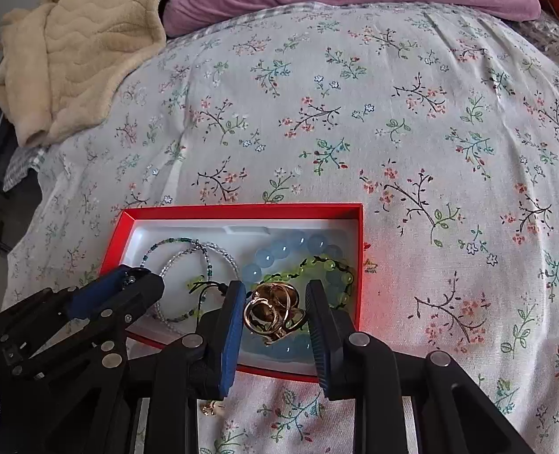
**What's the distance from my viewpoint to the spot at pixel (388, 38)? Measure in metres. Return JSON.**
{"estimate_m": 0.237}

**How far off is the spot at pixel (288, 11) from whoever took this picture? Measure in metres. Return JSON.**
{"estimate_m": 0.324}

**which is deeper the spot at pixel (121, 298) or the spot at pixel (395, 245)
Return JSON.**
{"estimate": "spot at pixel (395, 245)"}

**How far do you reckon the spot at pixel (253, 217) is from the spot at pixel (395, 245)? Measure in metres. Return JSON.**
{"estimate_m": 0.098}

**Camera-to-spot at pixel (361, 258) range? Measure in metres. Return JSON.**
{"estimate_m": 0.126}

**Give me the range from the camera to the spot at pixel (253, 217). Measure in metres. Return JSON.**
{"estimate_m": 0.170}

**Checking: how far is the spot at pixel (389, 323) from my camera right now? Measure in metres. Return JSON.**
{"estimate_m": 0.154}

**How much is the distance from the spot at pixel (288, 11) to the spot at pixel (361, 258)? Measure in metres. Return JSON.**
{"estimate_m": 0.401}

